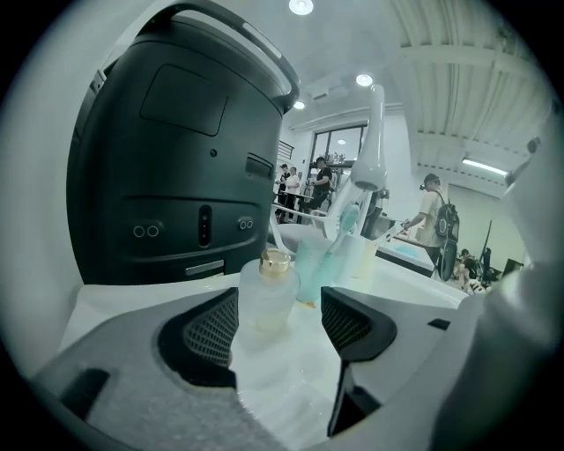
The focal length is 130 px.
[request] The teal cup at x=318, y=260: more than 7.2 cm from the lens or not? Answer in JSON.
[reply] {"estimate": true}
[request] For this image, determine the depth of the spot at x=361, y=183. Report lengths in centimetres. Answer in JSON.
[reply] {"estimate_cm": 9}
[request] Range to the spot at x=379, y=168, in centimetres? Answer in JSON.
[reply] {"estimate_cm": 8}
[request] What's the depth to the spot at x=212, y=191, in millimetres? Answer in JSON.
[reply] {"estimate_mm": 256}
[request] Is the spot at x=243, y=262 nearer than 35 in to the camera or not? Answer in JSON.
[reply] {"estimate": true}
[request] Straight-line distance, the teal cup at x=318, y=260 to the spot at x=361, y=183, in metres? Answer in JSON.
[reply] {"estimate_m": 0.12}
